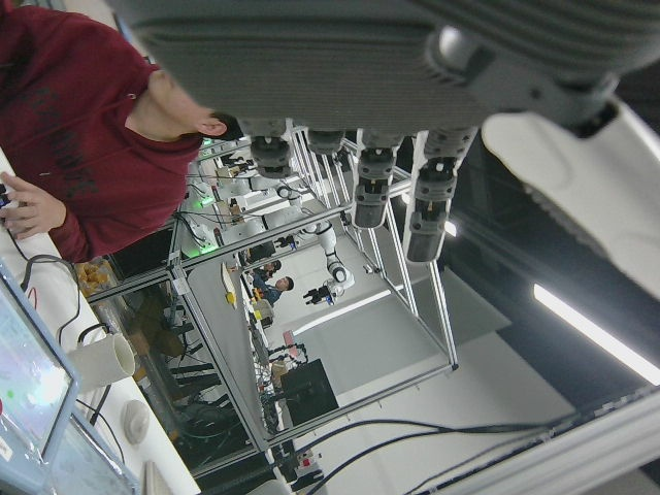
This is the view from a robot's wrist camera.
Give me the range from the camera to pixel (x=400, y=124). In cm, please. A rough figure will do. 11 centimetres
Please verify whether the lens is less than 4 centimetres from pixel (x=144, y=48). no
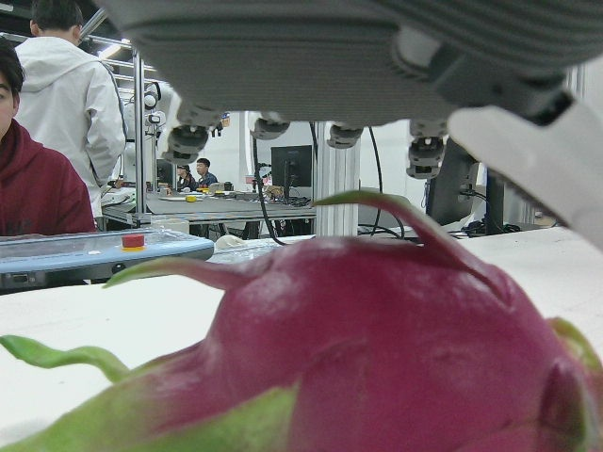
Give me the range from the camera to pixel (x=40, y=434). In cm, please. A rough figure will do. 14 centimetres
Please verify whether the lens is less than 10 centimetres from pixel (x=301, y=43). yes
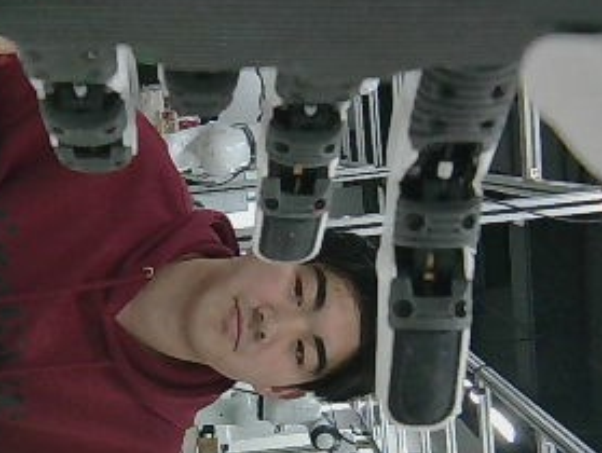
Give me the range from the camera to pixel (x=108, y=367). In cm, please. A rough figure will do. 115 centimetres
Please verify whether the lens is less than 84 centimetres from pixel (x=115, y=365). no
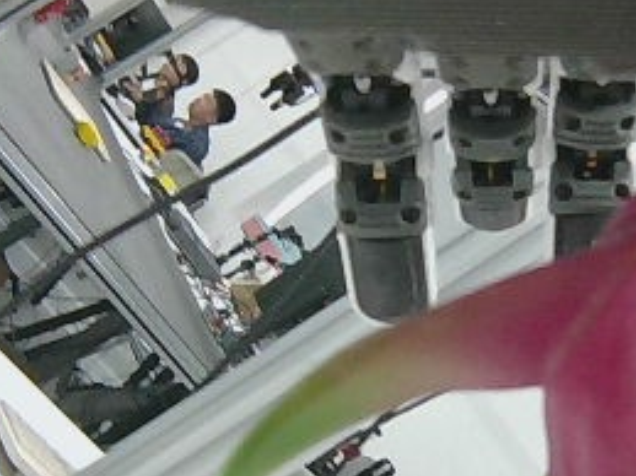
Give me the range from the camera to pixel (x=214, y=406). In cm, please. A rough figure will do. 59 centimetres
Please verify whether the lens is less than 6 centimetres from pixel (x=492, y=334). no
